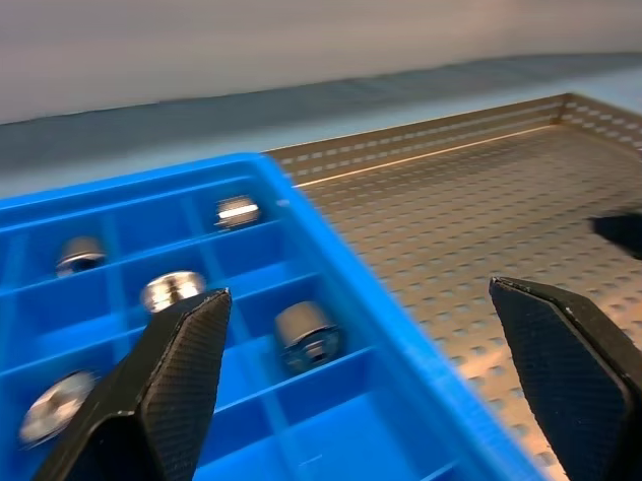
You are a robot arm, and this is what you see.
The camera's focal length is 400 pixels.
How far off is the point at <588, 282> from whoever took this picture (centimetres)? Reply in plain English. From the viewpoint of this photo, the point at <588, 282> is 27.8 cm away.
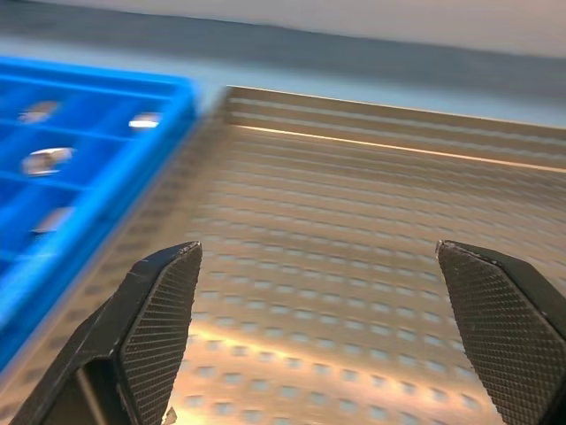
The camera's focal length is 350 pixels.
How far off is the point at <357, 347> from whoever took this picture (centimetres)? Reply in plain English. From the viewpoint of this photo, the point at <357, 347> is 20.9 cm away.
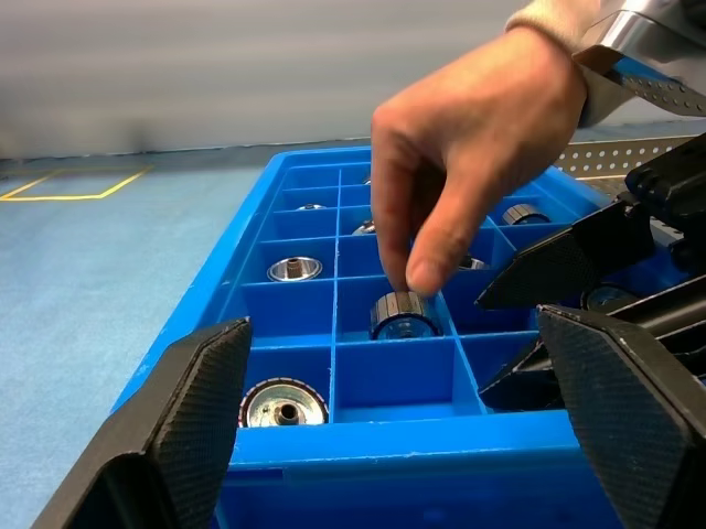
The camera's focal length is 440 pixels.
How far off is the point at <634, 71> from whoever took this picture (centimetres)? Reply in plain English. From the viewpoint of this photo, the point at <634, 71> is 12.7 cm away.
